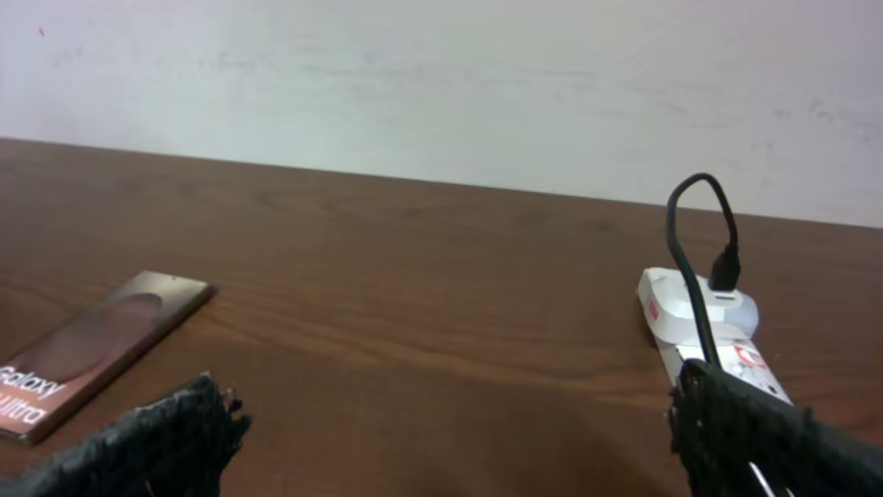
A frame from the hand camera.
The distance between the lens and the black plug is 33cm.
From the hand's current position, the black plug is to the right.
